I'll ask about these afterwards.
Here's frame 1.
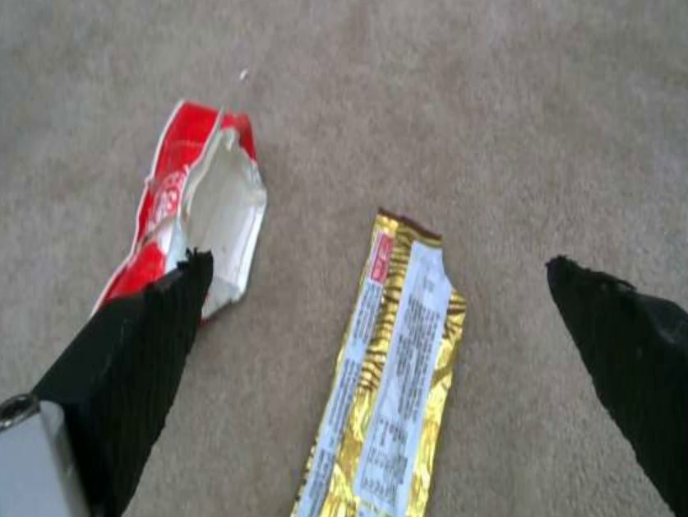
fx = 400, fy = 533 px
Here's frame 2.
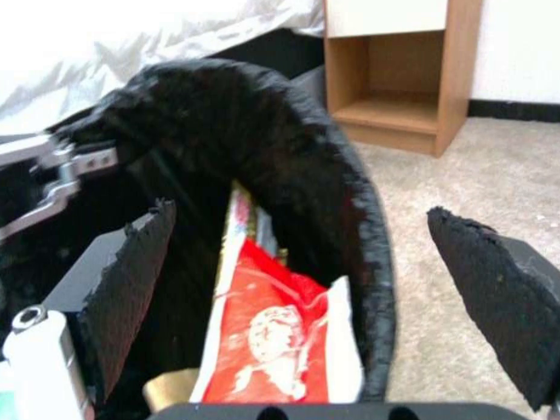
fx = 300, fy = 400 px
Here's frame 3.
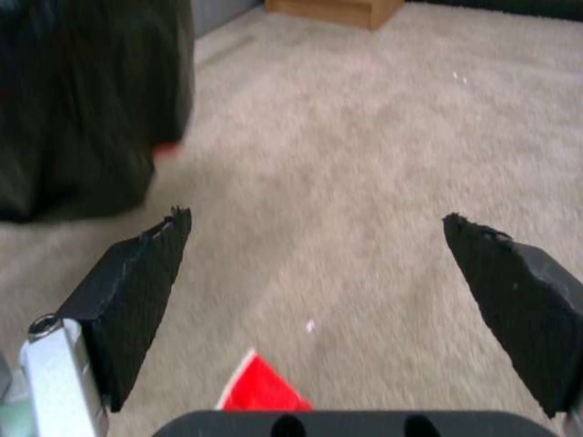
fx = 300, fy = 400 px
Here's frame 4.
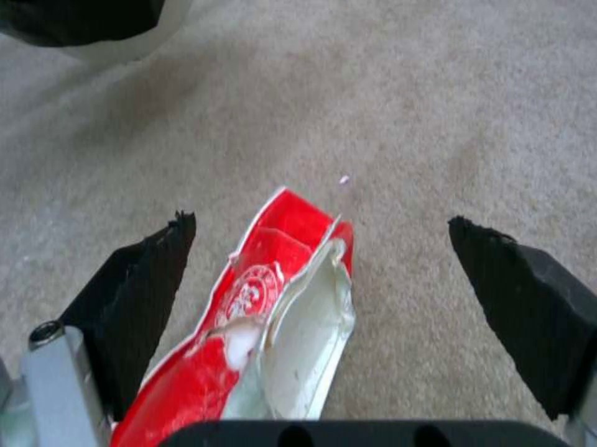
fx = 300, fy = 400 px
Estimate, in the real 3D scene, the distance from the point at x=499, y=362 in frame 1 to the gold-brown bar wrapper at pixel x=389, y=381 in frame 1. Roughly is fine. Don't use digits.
Seventy-seven millimetres.

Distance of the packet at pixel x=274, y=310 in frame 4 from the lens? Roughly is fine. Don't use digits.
One hundred twenty-three millimetres.

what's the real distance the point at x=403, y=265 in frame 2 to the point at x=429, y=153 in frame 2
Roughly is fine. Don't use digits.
Four hundred forty-five millimetres.

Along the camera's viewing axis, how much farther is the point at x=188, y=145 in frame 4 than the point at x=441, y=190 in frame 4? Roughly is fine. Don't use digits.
Forty-two millimetres.

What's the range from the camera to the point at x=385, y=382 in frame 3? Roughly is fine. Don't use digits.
Two hundred sixty-one millimetres.

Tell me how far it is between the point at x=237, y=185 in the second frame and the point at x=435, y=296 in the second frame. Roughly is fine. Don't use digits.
Four hundred twenty-seven millimetres.

